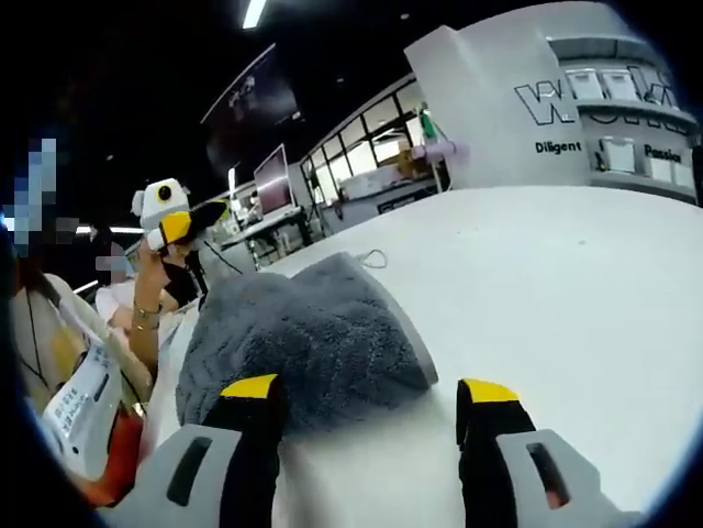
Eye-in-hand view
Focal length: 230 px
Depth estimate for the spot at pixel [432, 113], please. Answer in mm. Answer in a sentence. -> The spot at pixel [432, 113] appears at a camera distance of 2236 millimetres.
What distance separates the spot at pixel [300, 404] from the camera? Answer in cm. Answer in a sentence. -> The spot at pixel [300, 404] lies at roughly 12.7 centimetres from the camera.
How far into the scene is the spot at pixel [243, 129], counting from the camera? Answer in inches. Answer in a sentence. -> Looking through the camera, the spot at pixel [243, 129] is about 26.6 inches away.
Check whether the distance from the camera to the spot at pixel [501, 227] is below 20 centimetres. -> No
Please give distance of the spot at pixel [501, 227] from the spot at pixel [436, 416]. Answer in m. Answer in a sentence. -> The real-world distance between the spot at pixel [501, 227] and the spot at pixel [436, 416] is approximately 0.379 metres.
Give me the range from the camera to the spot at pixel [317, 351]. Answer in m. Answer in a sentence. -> The camera is separated from the spot at pixel [317, 351] by 0.136 metres.
